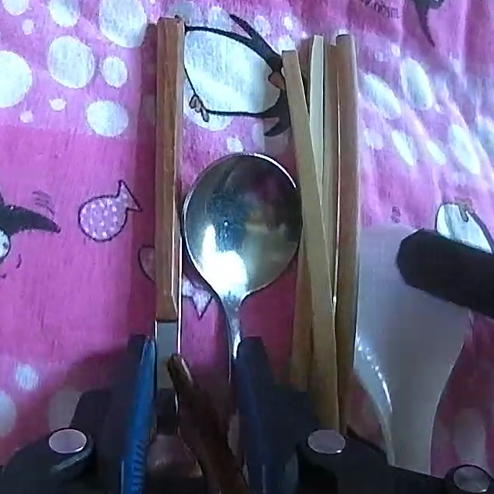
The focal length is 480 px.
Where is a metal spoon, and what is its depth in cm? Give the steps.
Location: (239, 212)
Edge pixels: (199, 273), (300, 236)
Size in pixels = sqrt((300 - 199)**2 + (273 - 236)**2) = 108 px
Physical size ~ 3.3 cm
Distance = focal length * physical size / size in pixels = 480 * 3.3 / 108 = 14.7 cm
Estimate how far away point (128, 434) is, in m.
0.08
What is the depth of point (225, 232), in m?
0.14
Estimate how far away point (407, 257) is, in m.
0.14
